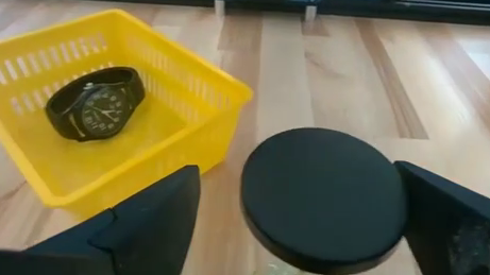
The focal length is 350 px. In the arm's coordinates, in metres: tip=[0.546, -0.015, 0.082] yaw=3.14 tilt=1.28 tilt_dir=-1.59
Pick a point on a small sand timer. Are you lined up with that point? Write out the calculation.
Small sand timer: at (321, 201)
Where the gripper would land if lowered straight down: (299, 176)
Error right in the picture ≈ 0.003 m
Error up in the picture ≈ -0.019 m
Picture right, in the arm's axes = (cos(yaw), sin(yaw)) = (cos(3.14), sin(3.14)) = (-1.000, 0.002)
Picture up, in the arm's axes = (-sin(yaw), cos(yaw)) = (-0.002, -1.000)
Move = error right × picture right + error up × picture up = 0.003 × (-1.000, 0.002) + (-0.019) × (-0.002, -1.000) = (-0.003, 0.019) m
New position = tip + move = (0.546, -0.015) + (-0.003, 0.019) = (0.543, 0.004) m
Length of the move = √((-0.003)² + 0.019²) = 0.019 m
Lined up (within 0.02 m)? 0.019 < 0.02, so yes
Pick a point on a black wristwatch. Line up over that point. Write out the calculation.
Black wristwatch: at (97, 103)
Where the gripper would land if lowered straight down: (299, 176)
Error right in the picture ≈ -0.119 m
Error up in the picture ≈ 0.107 m
Picture right, in the arm's axes = (cos(yaw), sin(yaw)) = (cos(3.14), sin(3.14)) = (-1.000, 0.002)
Picture up, in the arm's axes = (-sin(yaw), cos(yaw)) = (-0.002, -1.000)
Move = error right × picture right + error up × picture up = -0.119 × (-1.000, 0.002) + 0.107 × (-0.002, -1.000) = (0.119, -0.107) m
New position = tip + move = (0.546, -0.015) + (0.119, -0.107) = (0.665, -0.122) m
Length of the move = √(0.119² + (-0.107)²) = 0.160 m
Lined up before the move (within 0.02 m)? 0.160 ≥ 0.02, so no
